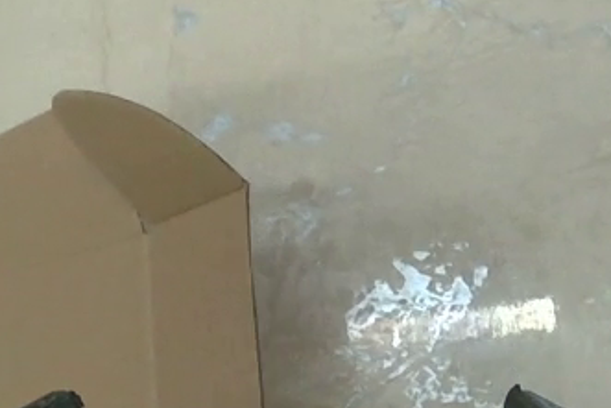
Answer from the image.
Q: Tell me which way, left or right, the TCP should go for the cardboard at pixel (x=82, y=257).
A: Left for the cardboard at pixel (x=82, y=257).
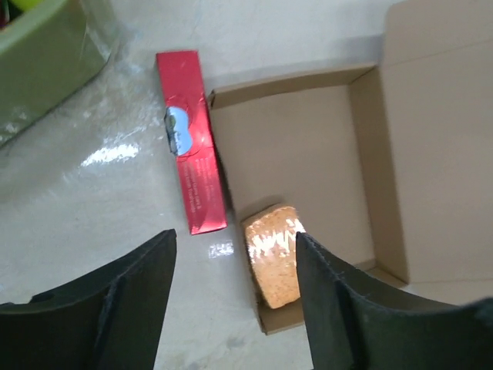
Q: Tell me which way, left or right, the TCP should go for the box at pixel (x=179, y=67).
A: Left for the box at pixel (x=179, y=67).
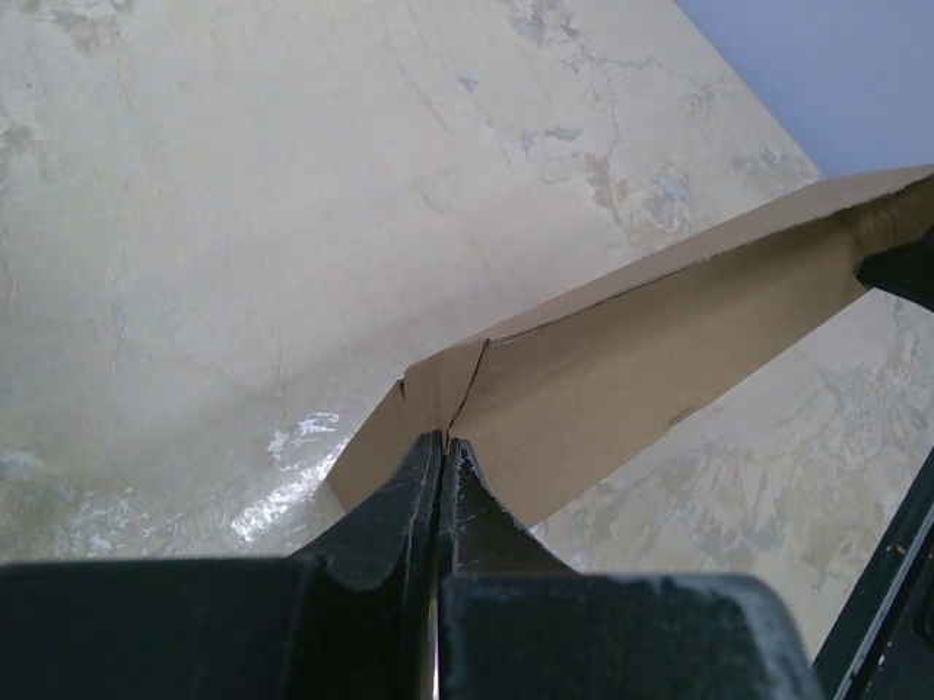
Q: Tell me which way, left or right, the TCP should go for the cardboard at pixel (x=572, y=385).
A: Right for the cardboard at pixel (x=572, y=385).
